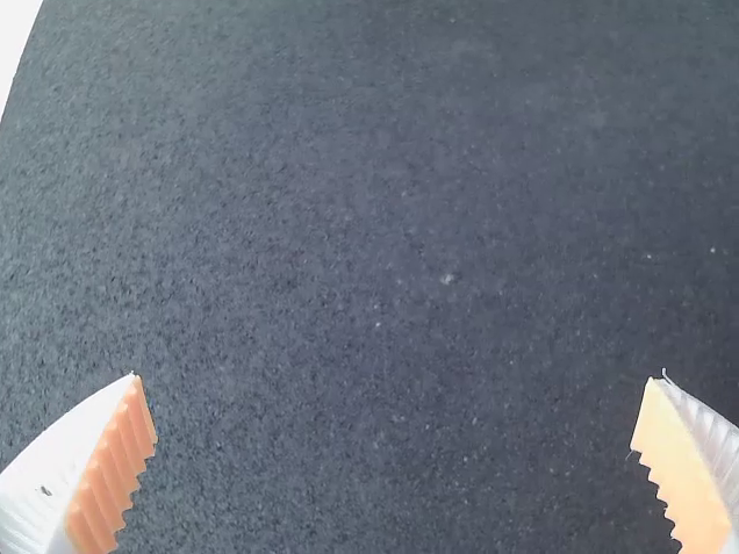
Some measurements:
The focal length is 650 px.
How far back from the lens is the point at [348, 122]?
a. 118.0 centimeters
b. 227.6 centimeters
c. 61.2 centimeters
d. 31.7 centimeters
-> d. 31.7 centimeters
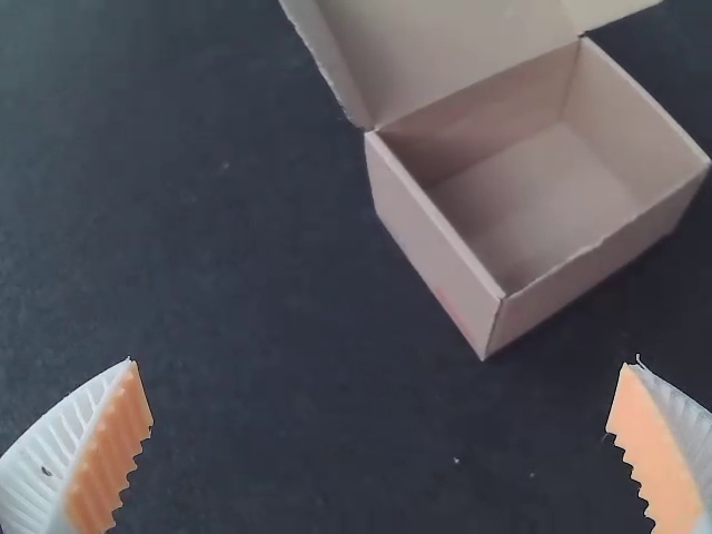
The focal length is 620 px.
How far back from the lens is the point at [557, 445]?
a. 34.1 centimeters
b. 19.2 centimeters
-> a. 34.1 centimeters
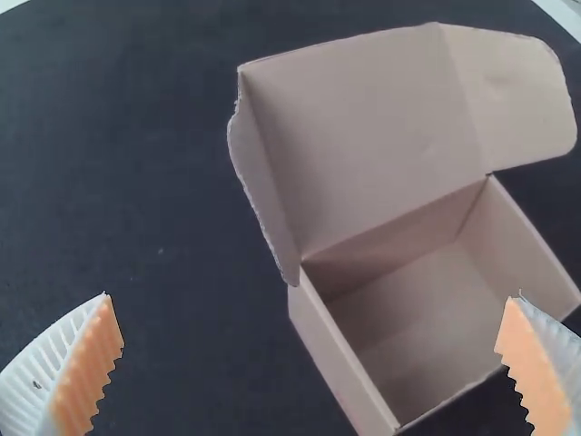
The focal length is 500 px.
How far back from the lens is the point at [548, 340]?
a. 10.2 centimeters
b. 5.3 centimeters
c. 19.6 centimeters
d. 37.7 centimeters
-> a. 10.2 centimeters
